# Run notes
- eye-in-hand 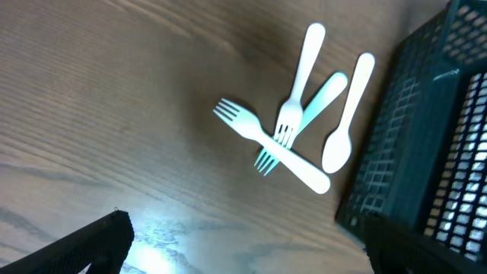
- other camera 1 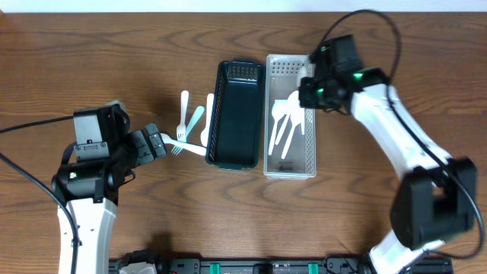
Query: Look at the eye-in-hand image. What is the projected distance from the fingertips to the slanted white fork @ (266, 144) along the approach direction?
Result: The slanted white fork @ (266, 144) lies ahead of the gripper tips, along the gripper axis, by 17.7 cm.
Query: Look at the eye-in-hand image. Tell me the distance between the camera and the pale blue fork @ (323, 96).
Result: The camera sees the pale blue fork @ (323, 96) at a depth of 29.8 cm.
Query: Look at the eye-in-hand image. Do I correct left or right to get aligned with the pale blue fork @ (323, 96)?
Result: Measured against the claw, the pale blue fork @ (323, 96) lies right.
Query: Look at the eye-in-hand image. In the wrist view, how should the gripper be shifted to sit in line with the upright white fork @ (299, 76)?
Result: Before approaching the upright white fork @ (299, 76), the arm must first move 6.6 cm to the right and 0.7 cm up.
